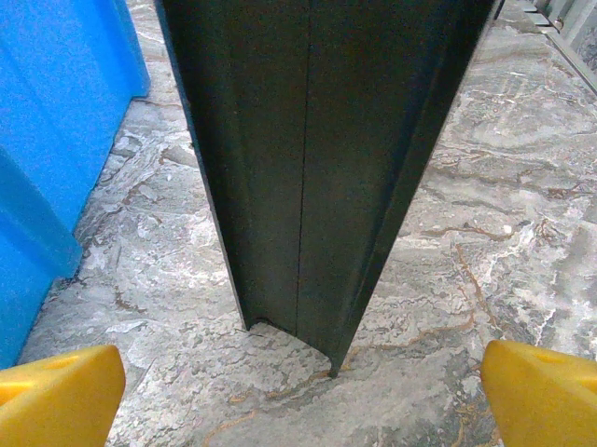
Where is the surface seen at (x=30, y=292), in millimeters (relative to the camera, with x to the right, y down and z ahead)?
(-110, 28, 147)

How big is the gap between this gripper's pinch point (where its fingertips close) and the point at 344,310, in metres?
0.021

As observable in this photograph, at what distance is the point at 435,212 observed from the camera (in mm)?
192

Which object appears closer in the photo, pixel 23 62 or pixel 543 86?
pixel 23 62

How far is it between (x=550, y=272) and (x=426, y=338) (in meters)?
0.074

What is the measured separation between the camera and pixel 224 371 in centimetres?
14.3

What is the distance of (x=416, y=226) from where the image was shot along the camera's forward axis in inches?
7.35

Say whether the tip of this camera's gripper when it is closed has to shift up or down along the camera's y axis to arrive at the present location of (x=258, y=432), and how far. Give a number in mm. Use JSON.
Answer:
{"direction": "down", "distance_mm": 40}

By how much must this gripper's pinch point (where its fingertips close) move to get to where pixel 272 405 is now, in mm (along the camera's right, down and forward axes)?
(-11, 33, 43)

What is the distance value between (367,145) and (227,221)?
47mm

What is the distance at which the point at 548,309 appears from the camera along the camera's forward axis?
16.1 cm

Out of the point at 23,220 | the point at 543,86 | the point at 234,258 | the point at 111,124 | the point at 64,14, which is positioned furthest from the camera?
the point at 543,86

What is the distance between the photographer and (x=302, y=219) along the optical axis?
8.4 centimetres

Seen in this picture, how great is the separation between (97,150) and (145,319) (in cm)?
10.5

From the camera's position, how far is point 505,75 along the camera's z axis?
27.2cm

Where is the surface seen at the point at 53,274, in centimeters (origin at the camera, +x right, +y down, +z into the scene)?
(-10.9, 2.2, 15.9)

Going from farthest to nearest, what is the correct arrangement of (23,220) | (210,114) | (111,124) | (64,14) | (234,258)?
(111,124) > (64,14) > (23,220) > (234,258) > (210,114)

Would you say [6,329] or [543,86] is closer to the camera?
[6,329]

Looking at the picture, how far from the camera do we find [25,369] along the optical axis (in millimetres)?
77

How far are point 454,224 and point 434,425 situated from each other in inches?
3.82

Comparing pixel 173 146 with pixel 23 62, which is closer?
pixel 23 62

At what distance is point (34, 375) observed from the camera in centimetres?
7.3

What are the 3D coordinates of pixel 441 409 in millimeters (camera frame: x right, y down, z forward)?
(53, 70, 136)

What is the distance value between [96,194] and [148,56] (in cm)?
14.1

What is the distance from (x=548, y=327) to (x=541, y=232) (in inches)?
2.10

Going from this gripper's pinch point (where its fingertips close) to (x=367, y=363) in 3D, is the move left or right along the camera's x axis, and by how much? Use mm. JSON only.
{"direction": "right", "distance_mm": 26}

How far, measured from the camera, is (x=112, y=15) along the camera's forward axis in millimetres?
196
